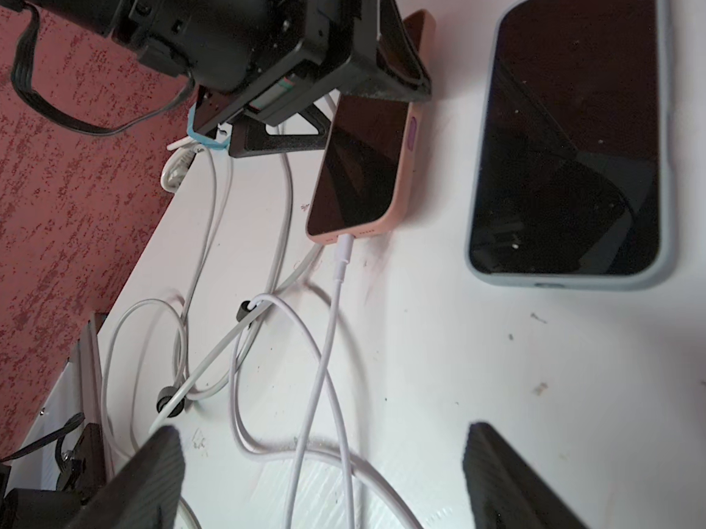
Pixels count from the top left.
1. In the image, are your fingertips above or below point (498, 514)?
above
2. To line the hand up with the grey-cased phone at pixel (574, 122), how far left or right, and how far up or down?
4.2 inches to the right / 1.8 inches up
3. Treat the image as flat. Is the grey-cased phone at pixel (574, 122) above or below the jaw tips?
above
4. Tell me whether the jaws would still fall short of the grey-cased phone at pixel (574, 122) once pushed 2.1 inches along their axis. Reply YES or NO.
YES
